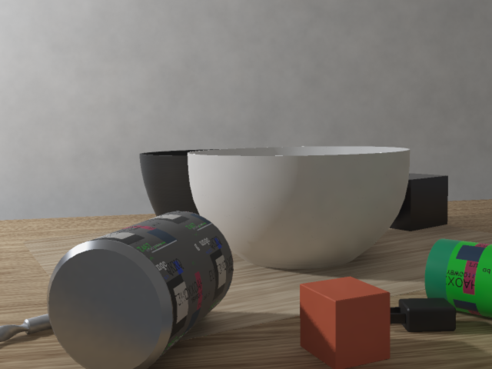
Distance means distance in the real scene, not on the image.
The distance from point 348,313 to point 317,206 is 6.7 inches.
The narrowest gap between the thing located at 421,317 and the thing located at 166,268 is 3.8 inches.
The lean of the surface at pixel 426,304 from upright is 89 deg.
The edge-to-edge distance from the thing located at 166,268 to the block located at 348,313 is 2.1 inches.
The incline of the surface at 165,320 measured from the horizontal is 87 deg.
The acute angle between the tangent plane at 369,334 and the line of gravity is 0 deg.
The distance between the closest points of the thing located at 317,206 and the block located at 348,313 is 4.9 inches.
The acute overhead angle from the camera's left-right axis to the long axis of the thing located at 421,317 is 0 deg.
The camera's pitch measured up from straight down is 84 deg.
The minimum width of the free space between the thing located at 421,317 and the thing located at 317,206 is 4.4 inches.
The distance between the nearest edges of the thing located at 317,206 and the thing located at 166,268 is 3.6 inches.
